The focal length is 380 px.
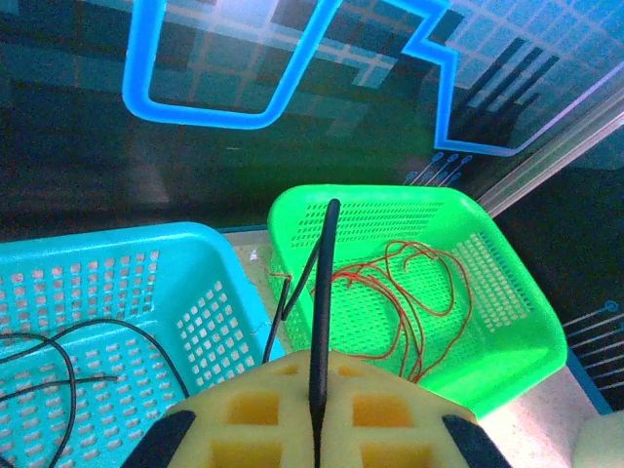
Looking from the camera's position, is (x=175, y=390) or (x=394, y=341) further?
(x=394, y=341)

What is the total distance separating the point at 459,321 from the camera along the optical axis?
0.539m

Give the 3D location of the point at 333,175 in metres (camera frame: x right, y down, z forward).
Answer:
(0.027, -0.071, 0.463)

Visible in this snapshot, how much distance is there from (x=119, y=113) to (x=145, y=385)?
0.708 ft

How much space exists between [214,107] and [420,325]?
13.81 inches

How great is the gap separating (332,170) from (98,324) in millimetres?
287

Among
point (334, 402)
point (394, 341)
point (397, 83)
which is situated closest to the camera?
point (334, 402)

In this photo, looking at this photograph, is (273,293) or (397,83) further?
(273,293)

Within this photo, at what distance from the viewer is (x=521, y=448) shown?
1.541 feet

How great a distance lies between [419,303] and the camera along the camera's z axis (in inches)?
20.11

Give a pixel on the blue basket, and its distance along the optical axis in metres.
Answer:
(216, 327), 0.301 metres

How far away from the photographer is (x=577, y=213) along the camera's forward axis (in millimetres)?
641

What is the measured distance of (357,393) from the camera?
0.070 metres

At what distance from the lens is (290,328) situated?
1.260ft

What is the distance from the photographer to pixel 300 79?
31.6 cm

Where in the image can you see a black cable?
(324, 283)

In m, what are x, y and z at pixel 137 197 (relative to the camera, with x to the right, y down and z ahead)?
(-0.163, -0.034, 0.354)

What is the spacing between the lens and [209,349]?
0.307m

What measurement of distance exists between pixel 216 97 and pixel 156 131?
55 millimetres
